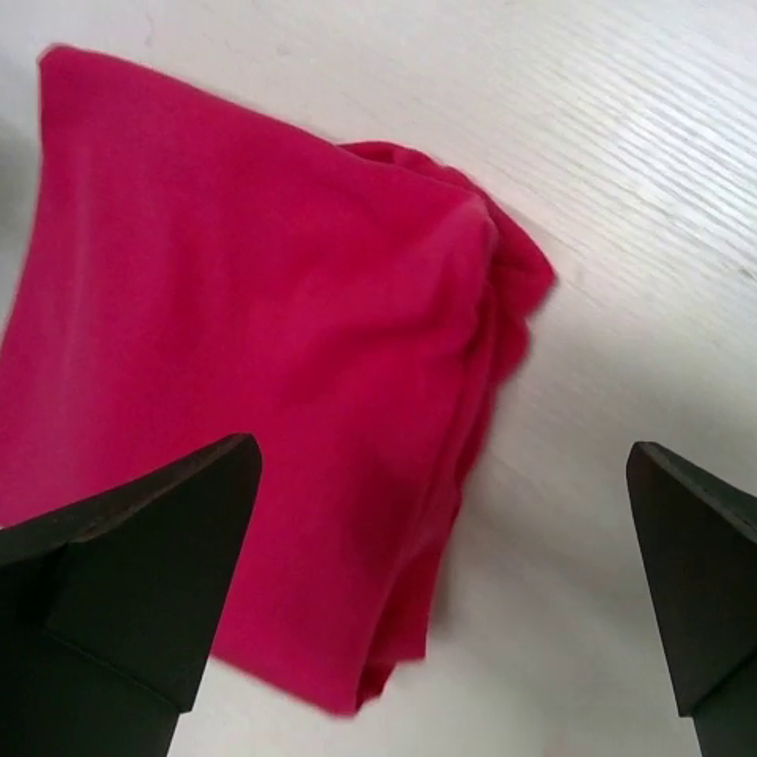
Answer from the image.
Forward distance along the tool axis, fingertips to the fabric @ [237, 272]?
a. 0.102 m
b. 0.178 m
a
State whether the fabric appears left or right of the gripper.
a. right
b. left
b
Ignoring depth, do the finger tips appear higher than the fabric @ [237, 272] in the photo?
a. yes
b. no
b
